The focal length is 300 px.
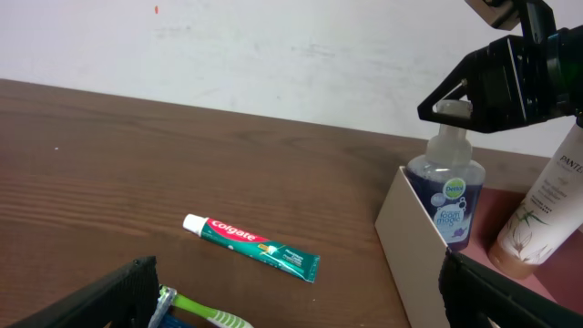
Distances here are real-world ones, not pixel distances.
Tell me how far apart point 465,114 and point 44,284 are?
0.387 metres

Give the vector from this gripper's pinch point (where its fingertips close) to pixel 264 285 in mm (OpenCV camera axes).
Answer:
(-27, 81, 185)

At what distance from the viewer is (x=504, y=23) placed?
0.779 ft

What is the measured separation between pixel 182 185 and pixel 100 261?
134 mm

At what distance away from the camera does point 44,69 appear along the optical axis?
21.03 inches

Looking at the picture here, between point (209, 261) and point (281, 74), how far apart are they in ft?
1.266

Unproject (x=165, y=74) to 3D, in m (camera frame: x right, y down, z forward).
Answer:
(-0.240, -0.169, 0.550)

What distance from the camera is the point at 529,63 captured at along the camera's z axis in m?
0.209

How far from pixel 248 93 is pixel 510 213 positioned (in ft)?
1.525

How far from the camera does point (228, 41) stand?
0.524 m

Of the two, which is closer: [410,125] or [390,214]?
[390,214]

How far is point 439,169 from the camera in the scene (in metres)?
0.298

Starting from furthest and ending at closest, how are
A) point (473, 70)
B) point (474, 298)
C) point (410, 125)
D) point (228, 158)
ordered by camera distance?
point (410, 125), point (228, 158), point (473, 70), point (474, 298)

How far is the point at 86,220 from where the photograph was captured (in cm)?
30.8

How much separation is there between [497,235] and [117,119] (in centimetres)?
58.6

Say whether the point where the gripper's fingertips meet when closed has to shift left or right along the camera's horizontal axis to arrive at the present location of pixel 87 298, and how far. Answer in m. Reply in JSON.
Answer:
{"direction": "left", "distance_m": 0.047}

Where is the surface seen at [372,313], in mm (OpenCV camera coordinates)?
(73, 139, 273)

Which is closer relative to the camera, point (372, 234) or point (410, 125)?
point (372, 234)

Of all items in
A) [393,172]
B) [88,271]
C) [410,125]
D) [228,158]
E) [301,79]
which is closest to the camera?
[88,271]

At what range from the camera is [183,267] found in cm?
28.1

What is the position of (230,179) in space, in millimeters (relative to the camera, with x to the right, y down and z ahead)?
(-87, 21, 410)

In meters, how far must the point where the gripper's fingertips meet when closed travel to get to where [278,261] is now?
0.208

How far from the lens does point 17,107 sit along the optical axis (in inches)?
18.50

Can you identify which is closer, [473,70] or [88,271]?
[473,70]

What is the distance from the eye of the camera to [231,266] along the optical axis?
11.47 inches

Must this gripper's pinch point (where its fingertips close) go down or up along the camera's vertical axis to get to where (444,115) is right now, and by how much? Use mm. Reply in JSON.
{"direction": "up", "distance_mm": 79}
